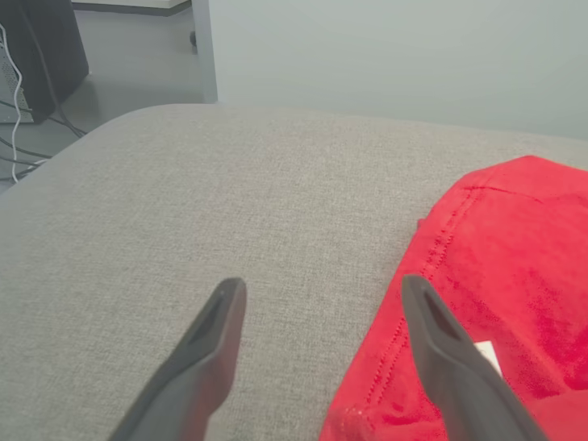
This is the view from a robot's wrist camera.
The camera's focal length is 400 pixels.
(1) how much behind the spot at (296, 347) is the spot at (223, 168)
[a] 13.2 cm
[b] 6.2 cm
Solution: a
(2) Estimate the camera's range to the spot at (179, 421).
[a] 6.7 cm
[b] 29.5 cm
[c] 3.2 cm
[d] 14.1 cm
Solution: a
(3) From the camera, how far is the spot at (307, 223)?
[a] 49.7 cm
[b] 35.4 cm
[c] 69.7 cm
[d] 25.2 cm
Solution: d
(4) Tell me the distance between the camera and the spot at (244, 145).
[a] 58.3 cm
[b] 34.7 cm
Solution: b
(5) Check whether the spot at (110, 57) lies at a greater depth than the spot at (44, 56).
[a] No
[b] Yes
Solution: b
